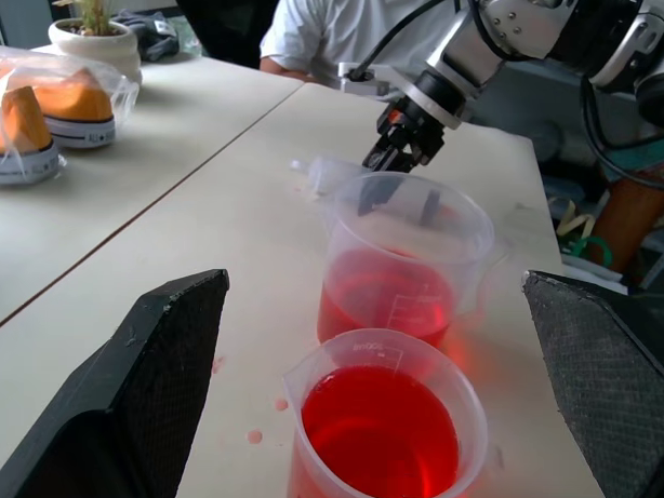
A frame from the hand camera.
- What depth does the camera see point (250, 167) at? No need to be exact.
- 46cm
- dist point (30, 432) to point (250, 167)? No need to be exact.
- 42cm
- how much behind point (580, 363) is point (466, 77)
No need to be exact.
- 27cm
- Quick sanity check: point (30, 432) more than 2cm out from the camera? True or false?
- true
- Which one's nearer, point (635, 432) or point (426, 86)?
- point (635, 432)
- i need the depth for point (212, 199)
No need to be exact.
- 40cm
